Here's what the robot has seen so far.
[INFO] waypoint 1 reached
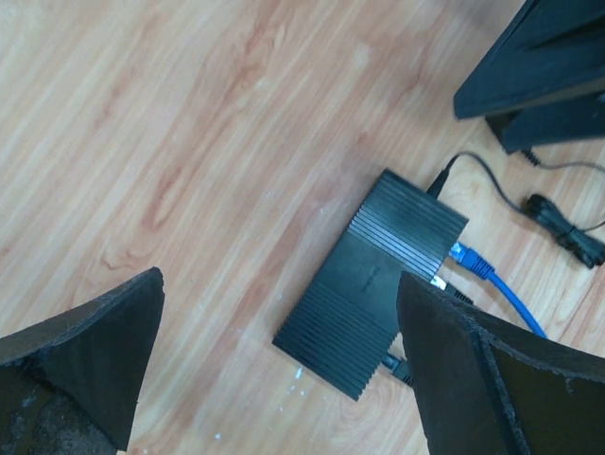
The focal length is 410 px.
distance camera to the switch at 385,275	10.5 in.
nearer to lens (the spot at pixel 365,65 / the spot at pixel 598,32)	The spot at pixel 598,32.
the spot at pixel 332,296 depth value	10.4 in.
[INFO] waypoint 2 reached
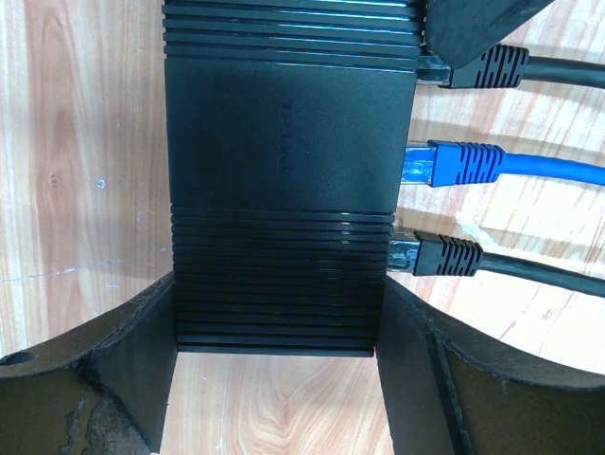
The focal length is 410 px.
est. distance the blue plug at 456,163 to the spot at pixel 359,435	5.2 in.
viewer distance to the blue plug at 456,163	4.9 in.
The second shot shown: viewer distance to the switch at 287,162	4.4 in.
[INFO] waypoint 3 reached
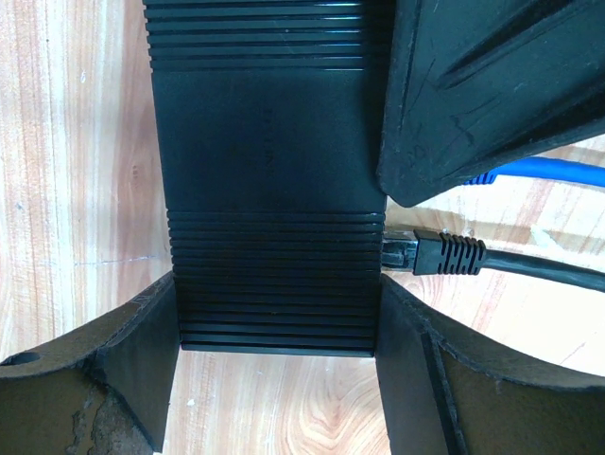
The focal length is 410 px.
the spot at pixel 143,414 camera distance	3.6 in.
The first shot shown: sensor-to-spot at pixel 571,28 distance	6.5 in.
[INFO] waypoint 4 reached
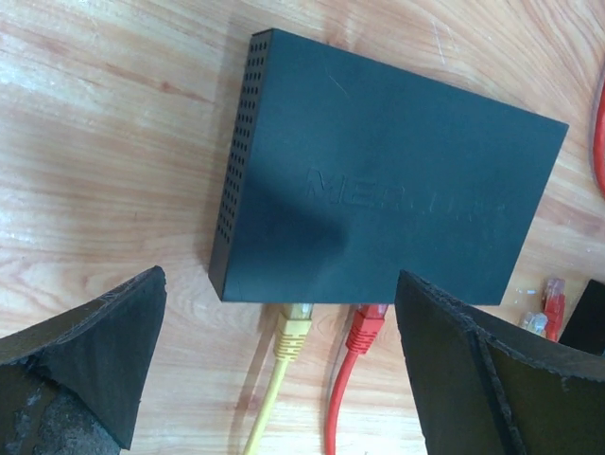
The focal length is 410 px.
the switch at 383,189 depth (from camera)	6.7 in.
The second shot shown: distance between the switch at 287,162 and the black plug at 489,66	2.5 in.
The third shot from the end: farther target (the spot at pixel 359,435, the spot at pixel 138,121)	The spot at pixel 359,435.
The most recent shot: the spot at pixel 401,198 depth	6.9 in.
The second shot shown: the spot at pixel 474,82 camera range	4.6 in.
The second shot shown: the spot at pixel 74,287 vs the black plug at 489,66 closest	The black plug at 489,66.
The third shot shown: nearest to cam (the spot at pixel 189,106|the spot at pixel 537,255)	The spot at pixel 189,106.
